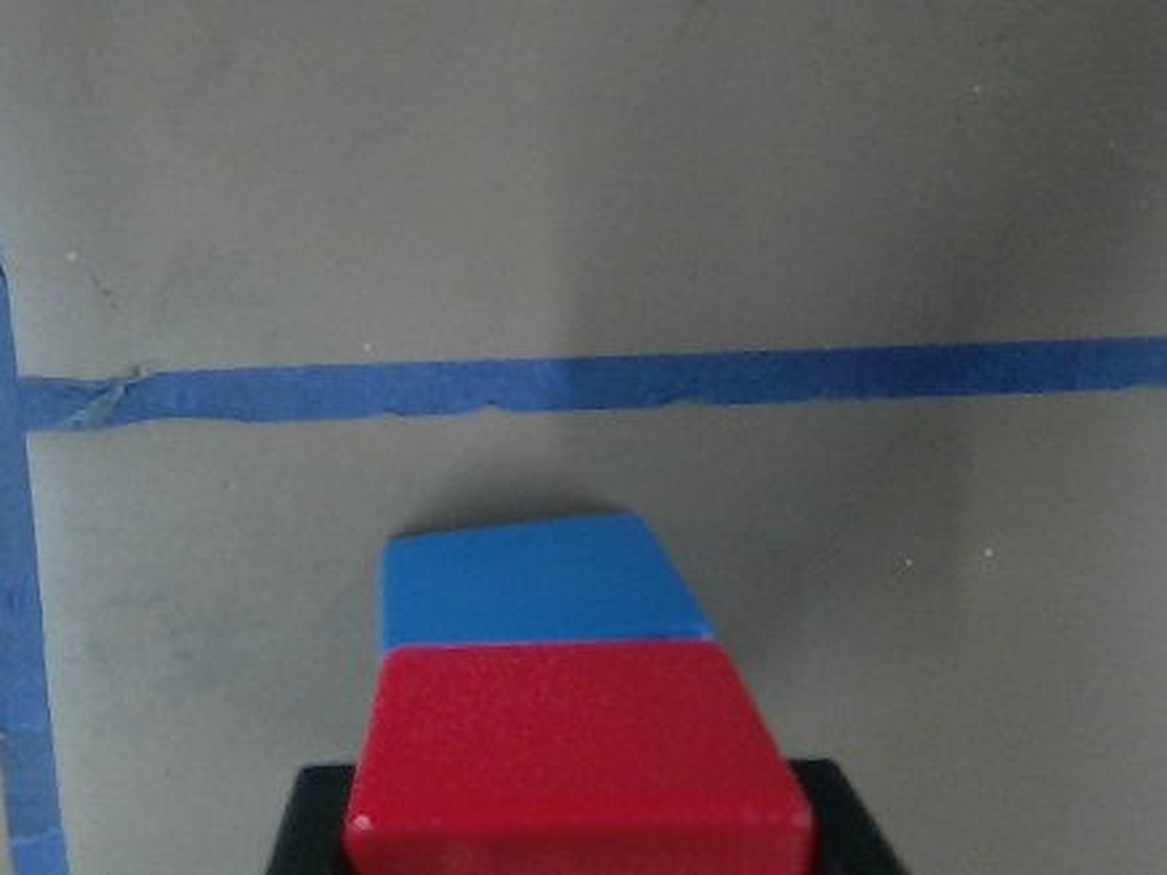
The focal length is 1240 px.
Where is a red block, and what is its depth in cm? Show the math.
Location: (578, 833)
Edges: (346, 831), (812, 831)
Size in pixels = 812 - 346 = 466 px
True size ≈ 5.0 cm
Depth = focal length * true size / size in pixels = 1240 * 5.0 / 466 = 13.3 cm
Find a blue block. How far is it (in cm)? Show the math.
Location: (583, 581)
Edges: (385, 586), (679, 576)
Size in pixels = sqrt((679 - 385)^2 + (586 - 576)^2) = 294 px
True size ≈ 4.8 cm
Depth = focal length * true size / size in pixels = 1240 * 4.8 / 294 = 20.2 cm
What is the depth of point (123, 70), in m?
0.202
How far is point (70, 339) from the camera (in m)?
0.212
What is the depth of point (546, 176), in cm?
21.1
